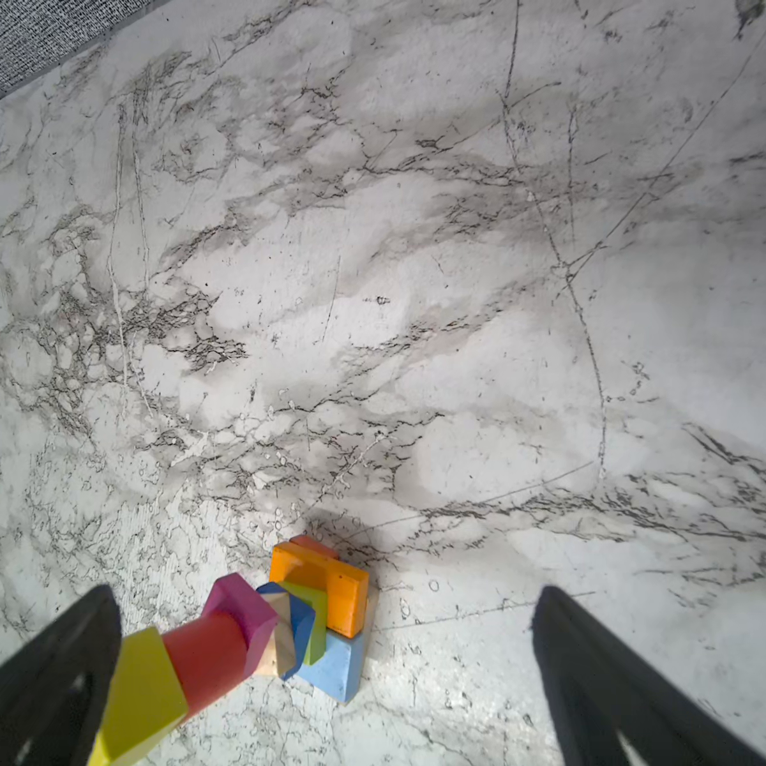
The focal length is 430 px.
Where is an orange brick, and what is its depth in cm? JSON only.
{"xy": [300, 567], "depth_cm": 24.2}
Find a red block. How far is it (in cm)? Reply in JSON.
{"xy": [207, 647], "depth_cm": 16.8}
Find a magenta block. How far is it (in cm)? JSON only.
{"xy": [232, 599], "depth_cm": 19.1}
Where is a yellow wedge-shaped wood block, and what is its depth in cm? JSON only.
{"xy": [147, 706], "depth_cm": 13.9}
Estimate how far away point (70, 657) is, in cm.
7.7
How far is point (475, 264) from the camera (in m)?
0.236
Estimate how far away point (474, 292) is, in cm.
23.5
